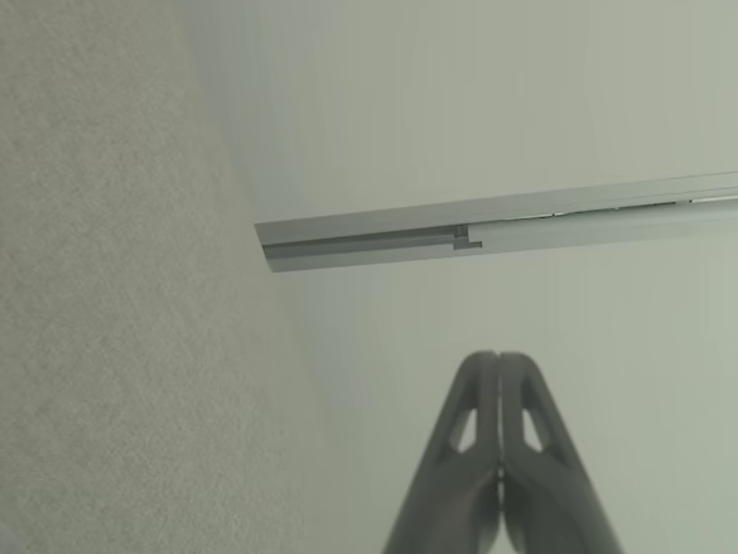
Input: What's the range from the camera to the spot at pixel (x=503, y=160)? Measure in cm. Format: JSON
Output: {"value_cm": 69.4}
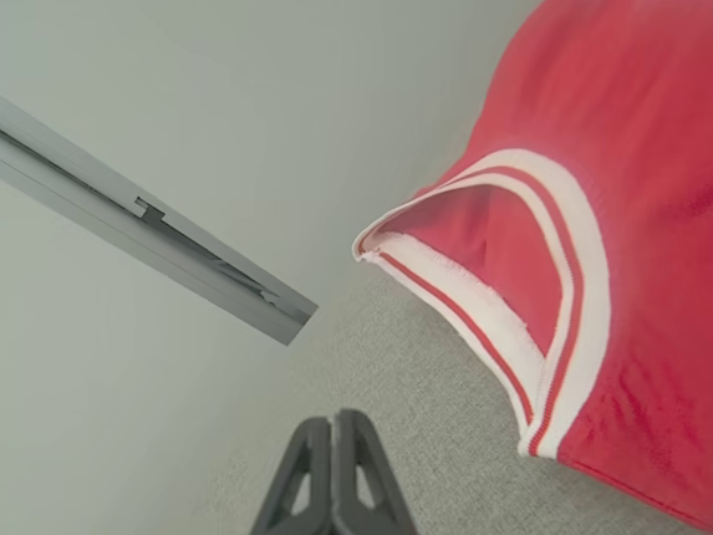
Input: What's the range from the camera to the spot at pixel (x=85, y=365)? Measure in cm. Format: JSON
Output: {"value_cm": 76.1}
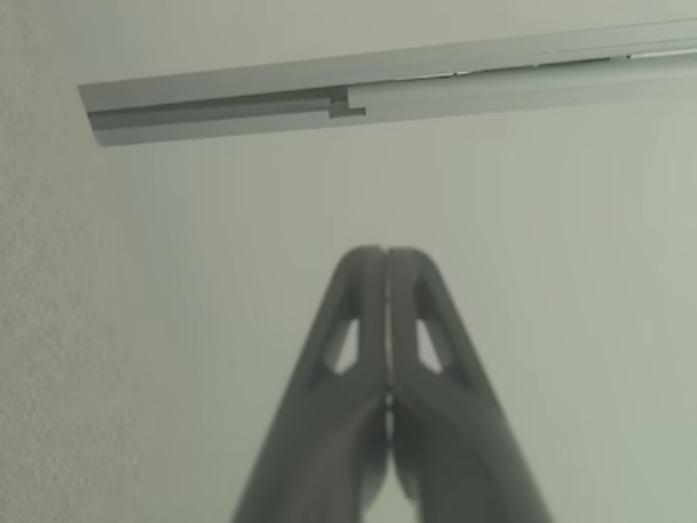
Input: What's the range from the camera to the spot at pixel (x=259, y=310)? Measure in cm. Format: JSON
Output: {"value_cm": 88.2}
